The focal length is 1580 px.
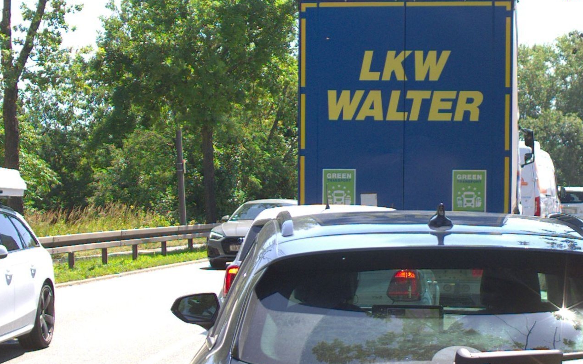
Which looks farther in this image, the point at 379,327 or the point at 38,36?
the point at 38,36

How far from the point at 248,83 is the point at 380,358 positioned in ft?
118

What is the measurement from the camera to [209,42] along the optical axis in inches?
1520

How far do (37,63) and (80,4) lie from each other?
1.45 meters

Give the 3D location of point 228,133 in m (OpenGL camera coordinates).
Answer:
(-1.71, 1.31, -42.70)

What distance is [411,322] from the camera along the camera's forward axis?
4.33 m

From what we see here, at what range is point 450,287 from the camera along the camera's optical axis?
14.2 feet

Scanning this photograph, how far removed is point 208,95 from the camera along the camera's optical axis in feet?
130

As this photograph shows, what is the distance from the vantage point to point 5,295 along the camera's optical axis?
44.9 ft

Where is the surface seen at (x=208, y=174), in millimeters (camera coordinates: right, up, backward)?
(-2657, 242, -50151)

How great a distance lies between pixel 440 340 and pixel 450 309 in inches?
4.3

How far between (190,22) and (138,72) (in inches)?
87.3

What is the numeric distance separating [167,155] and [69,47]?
27.4 m

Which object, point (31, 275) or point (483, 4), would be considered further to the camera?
point (483, 4)

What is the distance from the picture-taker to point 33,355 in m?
14.8

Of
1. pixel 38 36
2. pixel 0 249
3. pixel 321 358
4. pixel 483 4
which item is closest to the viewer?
pixel 321 358

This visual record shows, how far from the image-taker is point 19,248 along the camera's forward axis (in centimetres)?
1418

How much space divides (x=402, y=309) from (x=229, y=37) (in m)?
34.0

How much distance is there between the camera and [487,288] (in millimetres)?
4313

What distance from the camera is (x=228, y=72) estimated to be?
39602 mm

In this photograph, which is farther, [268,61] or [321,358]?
[268,61]

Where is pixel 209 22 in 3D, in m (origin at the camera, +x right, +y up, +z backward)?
(-1.94, 3.77, -37.62)

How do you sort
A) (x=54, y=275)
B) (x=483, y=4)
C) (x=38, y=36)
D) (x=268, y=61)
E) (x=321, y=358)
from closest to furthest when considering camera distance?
(x=321, y=358), (x=54, y=275), (x=483, y=4), (x=38, y=36), (x=268, y=61)
